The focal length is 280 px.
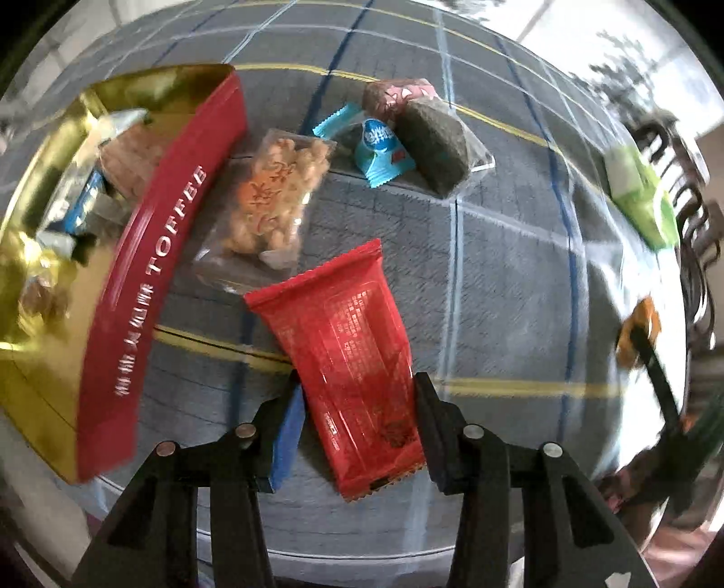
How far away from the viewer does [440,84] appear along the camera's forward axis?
8.28 inches

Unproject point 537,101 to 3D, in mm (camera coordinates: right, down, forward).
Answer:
(245, -285, 247)

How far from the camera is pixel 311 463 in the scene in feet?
0.459

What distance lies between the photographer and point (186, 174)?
117 mm

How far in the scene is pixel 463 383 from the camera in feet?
0.537

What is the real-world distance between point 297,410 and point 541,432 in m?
0.188

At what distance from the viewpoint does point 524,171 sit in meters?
0.206

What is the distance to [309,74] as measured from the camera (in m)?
0.186

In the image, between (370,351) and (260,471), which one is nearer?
(260,471)

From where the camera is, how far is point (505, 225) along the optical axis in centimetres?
19.0

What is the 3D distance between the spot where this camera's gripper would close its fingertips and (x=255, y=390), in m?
0.060

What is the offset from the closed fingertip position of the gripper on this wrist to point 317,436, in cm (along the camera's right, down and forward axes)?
(-2.4, 3.7, 1.2)

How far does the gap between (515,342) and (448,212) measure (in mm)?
104

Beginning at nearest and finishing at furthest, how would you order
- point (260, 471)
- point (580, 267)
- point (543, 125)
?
point (260, 471) < point (580, 267) < point (543, 125)

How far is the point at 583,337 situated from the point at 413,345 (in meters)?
0.169

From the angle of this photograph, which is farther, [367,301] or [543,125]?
[543,125]

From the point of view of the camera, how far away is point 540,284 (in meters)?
0.187

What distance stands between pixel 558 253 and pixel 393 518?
244 mm

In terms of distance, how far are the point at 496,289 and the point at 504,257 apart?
27 mm

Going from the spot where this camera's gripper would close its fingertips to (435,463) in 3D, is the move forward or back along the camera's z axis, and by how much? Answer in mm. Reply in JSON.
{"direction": "back", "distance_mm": 58}

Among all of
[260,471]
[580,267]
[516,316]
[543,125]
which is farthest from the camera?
[543,125]

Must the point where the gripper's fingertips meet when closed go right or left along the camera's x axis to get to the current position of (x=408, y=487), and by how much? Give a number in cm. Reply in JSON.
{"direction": "right", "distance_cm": 3.0}

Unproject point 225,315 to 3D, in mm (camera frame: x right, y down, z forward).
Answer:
(-77, 4, 146)

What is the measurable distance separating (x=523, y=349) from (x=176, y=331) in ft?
0.754

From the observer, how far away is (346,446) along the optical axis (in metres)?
0.120

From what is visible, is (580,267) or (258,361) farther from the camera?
(580,267)

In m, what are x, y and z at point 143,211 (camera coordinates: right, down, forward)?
(-0.100, -0.044, 0.094)
